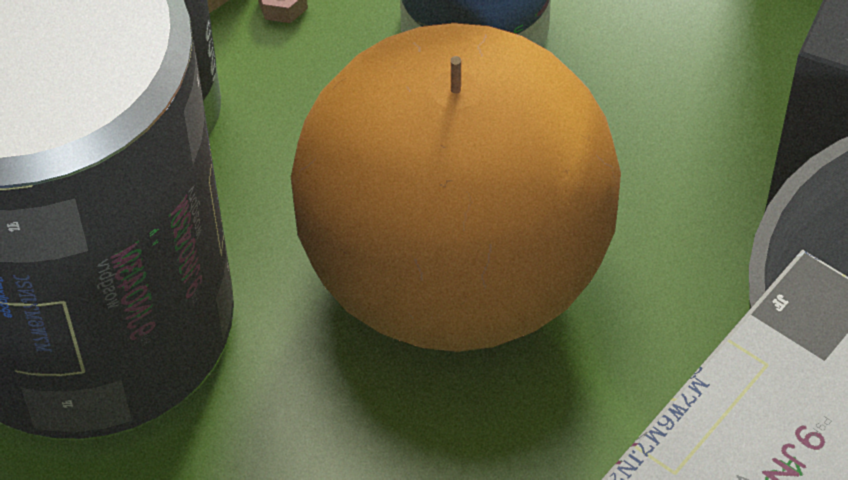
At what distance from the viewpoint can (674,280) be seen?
513 mm

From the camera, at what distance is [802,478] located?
28.7cm

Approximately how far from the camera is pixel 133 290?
44.2 cm

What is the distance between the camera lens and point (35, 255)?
42.0 cm

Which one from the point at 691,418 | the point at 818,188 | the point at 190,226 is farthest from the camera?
the point at 190,226

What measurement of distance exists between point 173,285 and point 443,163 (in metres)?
0.068

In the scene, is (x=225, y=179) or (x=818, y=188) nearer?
(x=818, y=188)

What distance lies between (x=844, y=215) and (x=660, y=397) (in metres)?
0.090

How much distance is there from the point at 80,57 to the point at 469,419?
13.9cm

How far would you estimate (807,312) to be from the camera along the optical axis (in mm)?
304

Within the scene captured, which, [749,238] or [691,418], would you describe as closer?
[691,418]

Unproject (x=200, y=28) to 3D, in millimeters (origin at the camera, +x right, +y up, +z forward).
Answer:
(-58, 55, 512)

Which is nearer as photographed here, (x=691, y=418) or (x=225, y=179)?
(x=691, y=418)

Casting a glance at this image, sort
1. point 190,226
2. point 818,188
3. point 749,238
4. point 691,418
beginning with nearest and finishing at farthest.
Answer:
1. point 691,418
2. point 818,188
3. point 190,226
4. point 749,238

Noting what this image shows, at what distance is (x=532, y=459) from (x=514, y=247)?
6.1 cm

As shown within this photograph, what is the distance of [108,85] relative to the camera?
0.410 m

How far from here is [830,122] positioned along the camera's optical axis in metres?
0.454

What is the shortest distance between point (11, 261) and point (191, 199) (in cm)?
4.3

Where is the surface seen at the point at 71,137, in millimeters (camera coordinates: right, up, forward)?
(-71, 21, 402)

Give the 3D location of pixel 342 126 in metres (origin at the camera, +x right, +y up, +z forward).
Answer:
(-0.019, 0.026, 0.459)

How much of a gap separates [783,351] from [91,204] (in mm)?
168

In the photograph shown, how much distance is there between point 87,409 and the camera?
471 mm

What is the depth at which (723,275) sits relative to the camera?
51.4 centimetres
